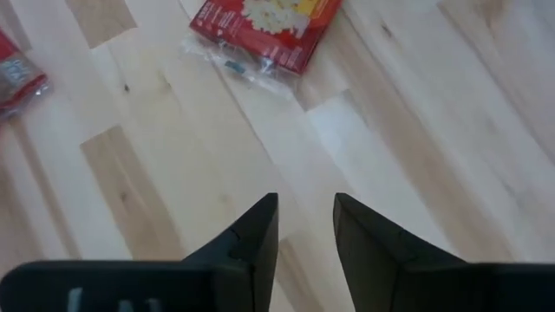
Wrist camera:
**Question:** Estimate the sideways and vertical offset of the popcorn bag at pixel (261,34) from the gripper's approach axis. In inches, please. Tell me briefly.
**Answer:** It's 1.0 in left and 2.7 in up.

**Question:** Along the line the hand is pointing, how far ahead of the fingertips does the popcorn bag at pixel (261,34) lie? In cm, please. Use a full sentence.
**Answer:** The axial distance from the jaws to the popcorn bag at pixel (261,34) is 15.5 cm.

